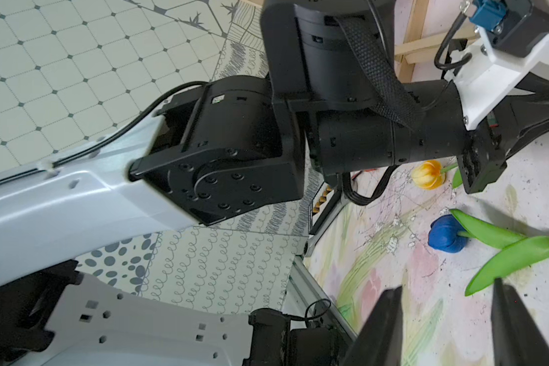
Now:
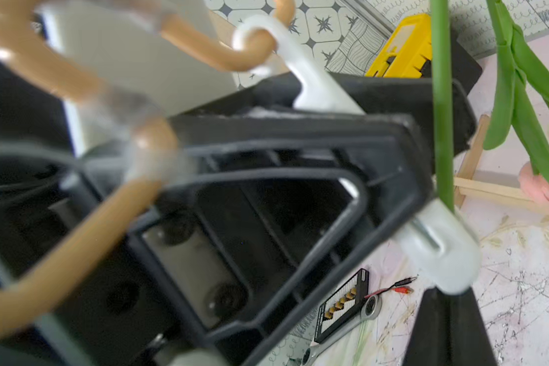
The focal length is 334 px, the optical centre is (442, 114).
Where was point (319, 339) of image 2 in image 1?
[313, 231]
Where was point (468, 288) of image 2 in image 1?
moved
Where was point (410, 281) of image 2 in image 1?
hidden
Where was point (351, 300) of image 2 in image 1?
[331, 191]
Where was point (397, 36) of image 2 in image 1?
out of view
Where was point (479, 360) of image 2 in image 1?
on the gripper
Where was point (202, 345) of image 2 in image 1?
moved
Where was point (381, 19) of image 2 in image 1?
out of view
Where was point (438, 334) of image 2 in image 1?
on the gripper
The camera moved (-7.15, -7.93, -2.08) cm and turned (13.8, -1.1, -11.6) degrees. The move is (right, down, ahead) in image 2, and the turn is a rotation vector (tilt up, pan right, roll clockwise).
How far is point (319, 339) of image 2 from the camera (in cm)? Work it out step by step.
Match in image 1: (313, 231)
Lens distortion: small, but non-square pixels can throw off triangulation
Estimated depth ~ 63.8 cm
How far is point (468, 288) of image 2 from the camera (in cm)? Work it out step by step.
Match in image 1: it moved, so can't triangulate
Estimated depth ~ 8.8 cm
